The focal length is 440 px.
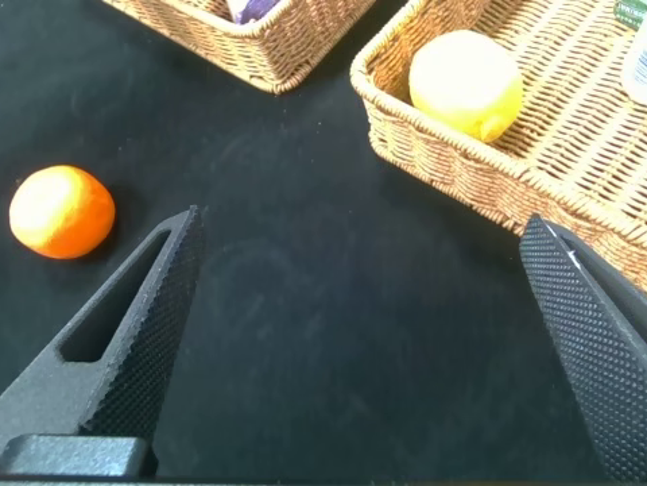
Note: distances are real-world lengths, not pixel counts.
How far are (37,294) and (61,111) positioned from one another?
8.22 inches

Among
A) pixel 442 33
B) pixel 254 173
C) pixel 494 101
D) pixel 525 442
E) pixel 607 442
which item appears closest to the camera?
pixel 607 442

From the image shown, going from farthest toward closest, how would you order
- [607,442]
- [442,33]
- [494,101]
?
[442,33] > [494,101] > [607,442]

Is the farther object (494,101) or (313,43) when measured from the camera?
(313,43)

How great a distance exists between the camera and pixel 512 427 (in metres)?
0.23

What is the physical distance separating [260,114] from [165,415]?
247mm

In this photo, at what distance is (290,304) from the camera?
0.30 m

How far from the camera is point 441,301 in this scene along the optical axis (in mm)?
267

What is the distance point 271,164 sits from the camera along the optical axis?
35.2cm

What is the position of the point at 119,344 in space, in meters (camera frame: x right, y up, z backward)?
(-0.037, -0.019, -0.080)

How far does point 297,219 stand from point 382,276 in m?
0.08

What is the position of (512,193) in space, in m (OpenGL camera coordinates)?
(0.106, 0.027, -0.243)

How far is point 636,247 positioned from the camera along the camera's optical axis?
0.20 meters

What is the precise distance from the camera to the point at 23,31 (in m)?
0.56

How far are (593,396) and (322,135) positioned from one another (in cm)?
29.2

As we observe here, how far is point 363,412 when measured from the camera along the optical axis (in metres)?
0.25

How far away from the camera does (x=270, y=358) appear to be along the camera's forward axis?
0.932 feet

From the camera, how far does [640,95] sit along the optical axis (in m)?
0.27

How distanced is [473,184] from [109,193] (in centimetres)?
30.9

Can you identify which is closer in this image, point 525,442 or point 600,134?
point 525,442

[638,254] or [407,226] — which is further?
[407,226]

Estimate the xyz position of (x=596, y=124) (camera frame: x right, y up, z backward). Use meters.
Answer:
(0.180, 0.078, -0.284)

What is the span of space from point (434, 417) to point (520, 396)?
48mm
